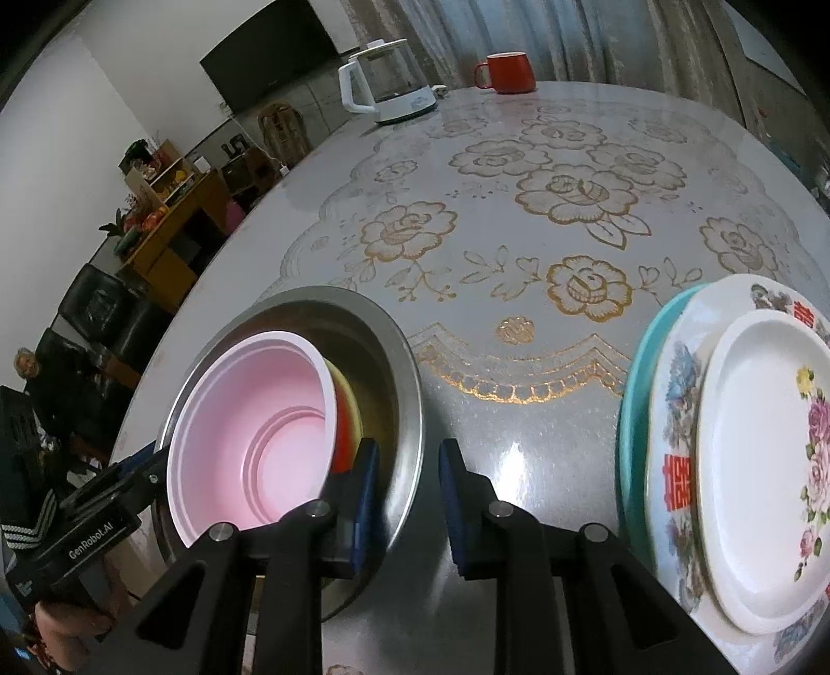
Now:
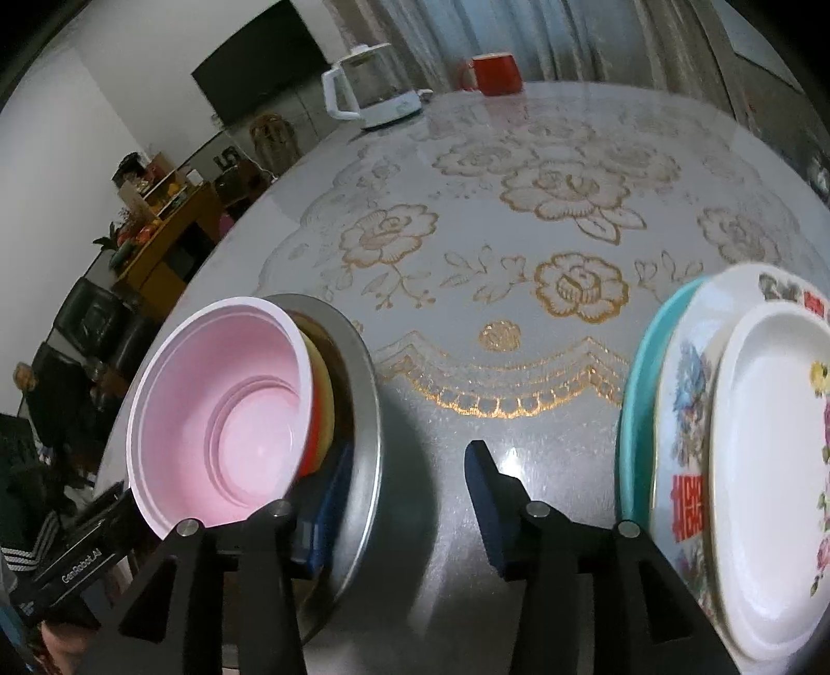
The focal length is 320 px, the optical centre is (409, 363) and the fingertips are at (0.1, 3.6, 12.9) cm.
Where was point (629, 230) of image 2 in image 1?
[635, 236]
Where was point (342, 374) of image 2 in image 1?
[380, 358]
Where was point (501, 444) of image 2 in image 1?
[515, 426]
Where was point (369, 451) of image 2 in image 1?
[412, 428]
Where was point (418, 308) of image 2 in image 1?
[440, 301]
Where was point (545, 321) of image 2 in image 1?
[557, 318]
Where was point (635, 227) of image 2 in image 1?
[641, 233]
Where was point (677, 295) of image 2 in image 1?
[674, 300]
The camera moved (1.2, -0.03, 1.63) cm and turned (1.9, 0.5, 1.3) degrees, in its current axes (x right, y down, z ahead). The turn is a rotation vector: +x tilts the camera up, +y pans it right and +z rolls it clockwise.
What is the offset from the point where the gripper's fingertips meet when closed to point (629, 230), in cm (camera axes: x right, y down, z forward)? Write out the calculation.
In image 1: (635, 236)
Lens distortion: too large to triangulate
Depth by eye ≈ 16.5 cm
Right of the camera ≈ 15.0 cm
Down from the camera ≈ -9.0 cm
Offset = (right, down, depth) − fingertips = (15.0, -9.0, 16.5) − (0.1, 3.6, 12.9) = (14.9, -12.6, 3.6) cm
Is that point where the fingertips would close? no
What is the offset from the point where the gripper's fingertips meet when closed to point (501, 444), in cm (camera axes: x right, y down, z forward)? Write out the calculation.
In image 1: (515, 426)
Lens distortion: too large to triangulate
Depth by eye ≈ 12.9 cm
Right of the camera ≈ 3.9 cm
Down from the camera ≈ 3.5 cm
Offset = (right, down, depth) − fingertips = (3.9, 3.5, 12.9) − (0.1, 3.6, 12.9) = (3.8, -0.1, 0.0) cm
Is that point where the fingertips would close? maybe
